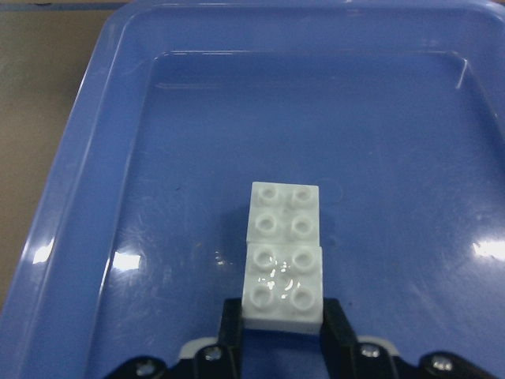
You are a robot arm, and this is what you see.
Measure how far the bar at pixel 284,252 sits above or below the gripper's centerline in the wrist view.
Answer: That's 3.3 cm up, gripper frame.
